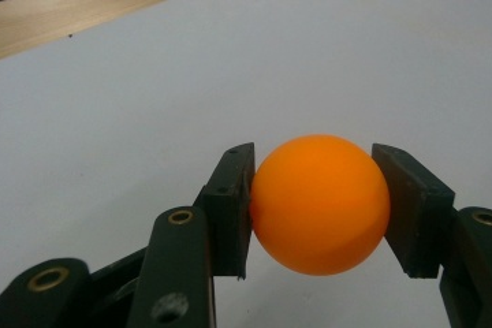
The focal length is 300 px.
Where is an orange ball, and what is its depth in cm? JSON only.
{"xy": [320, 207], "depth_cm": 7.8}
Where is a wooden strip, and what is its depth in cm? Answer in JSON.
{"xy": [32, 22], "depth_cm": 25.5}
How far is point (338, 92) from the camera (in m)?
0.232
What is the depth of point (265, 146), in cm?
19.7
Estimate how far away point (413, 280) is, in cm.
16.4
